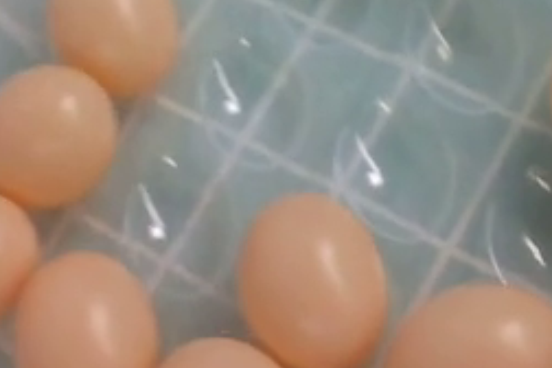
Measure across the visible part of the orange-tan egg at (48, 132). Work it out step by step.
Real size ≈ 4.5 cm
Opposite edges: (13, 198), (81, 73)
Apparent size = √((81 − 13)² + (198 − 73)²) = 142 px
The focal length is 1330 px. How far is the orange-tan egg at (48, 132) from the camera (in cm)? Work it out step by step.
Depth = focal length × real size ÷ apparent size = 1330 × 4.5 ÷ 142 = 42.1 cm
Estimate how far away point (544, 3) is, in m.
0.434
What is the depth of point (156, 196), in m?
0.440
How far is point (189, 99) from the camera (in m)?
0.455
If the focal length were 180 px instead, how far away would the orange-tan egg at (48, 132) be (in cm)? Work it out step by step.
Depth = focal length × real size ÷ apparent size = 180 × 4.5 ÷ 142 = 5.7 cm
